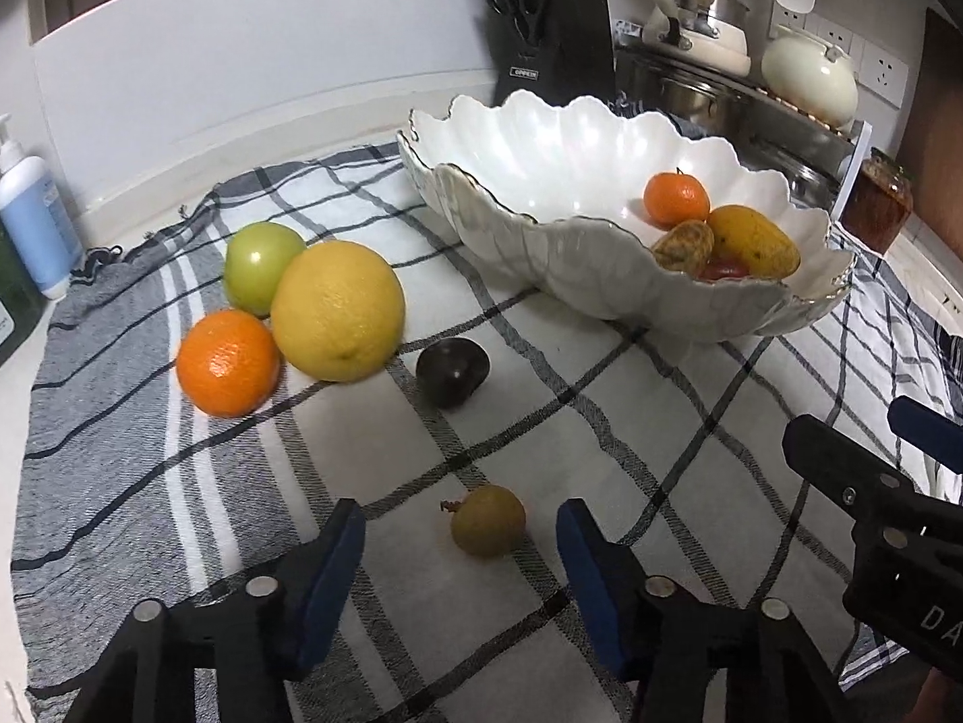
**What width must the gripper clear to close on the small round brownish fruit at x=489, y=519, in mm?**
23 mm

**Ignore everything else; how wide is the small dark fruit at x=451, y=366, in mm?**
28 mm

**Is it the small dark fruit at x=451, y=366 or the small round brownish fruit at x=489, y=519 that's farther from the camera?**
The small dark fruit

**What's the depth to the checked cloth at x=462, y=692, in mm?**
102 mm

